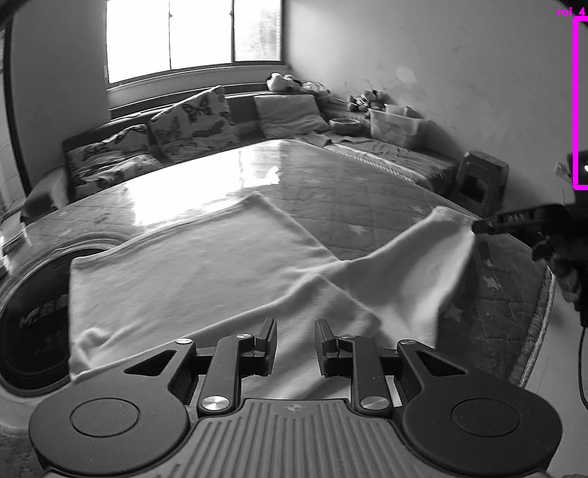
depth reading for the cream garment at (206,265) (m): 0.28
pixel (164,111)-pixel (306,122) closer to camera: pixel (164,111)
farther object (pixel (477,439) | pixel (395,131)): pixel (395,131)
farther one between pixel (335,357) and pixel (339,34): pixel (339,34)
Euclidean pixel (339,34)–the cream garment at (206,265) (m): 2.83
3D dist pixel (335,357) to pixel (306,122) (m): 2.33
